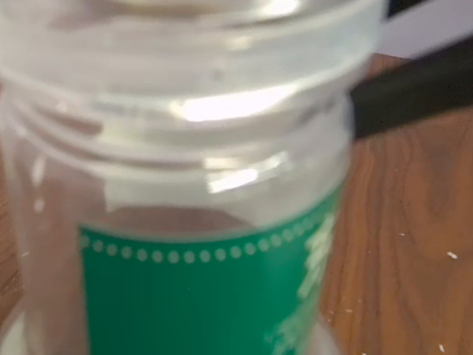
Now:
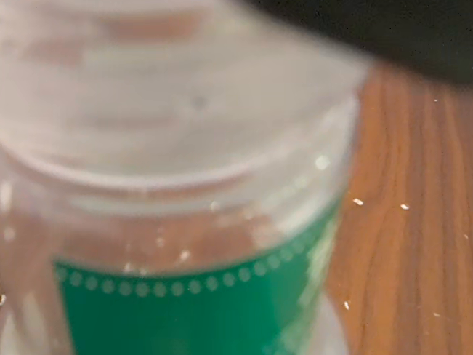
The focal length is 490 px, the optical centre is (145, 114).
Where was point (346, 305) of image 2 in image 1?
[441, 348]
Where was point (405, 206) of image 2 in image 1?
out of view
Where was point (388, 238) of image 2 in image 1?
out of view
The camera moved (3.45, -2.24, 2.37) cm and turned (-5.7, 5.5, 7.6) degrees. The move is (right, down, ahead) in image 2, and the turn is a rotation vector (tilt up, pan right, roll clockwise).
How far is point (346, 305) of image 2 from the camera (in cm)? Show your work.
Match in image 1: (441, 348)
Lens distortion: small, but non-square pixels can throw off triangulation
Estimated depth ≈ 23.2 cm
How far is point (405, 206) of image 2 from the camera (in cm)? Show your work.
Match in image 1: out of view, so can't triangulate
Estimated depth ≈ 27.6 cm
